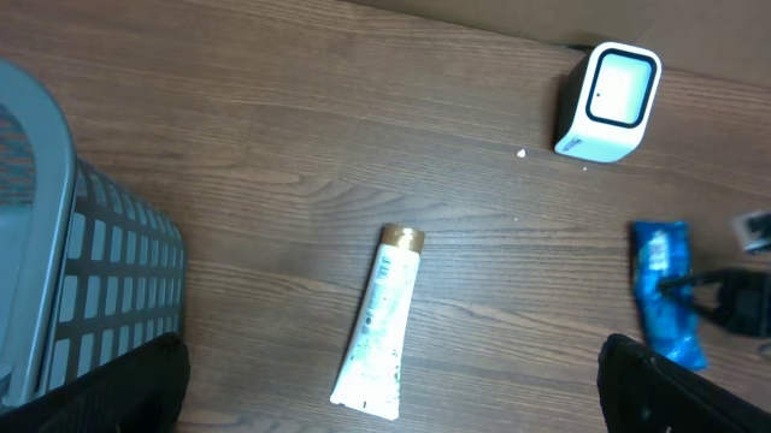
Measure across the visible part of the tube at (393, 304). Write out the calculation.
Actual size ≈ 20.8 cm
Edges: (363, 410), (415, 231)
Size in pixels = √((415 − 363)² + (410 − 231)²) = 186 px
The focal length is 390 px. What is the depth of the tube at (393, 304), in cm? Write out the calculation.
Depth = focal length × actual size / size in pixels = 390 × 20.8 / 186 = 43.6 cm
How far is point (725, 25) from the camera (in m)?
0.471
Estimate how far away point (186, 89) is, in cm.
49.5
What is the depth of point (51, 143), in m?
0.190
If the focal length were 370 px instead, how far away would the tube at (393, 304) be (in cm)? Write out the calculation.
Depth = focal length × actual size / size in pixels = 370 × 20.8 / 186 = 41.4 cm
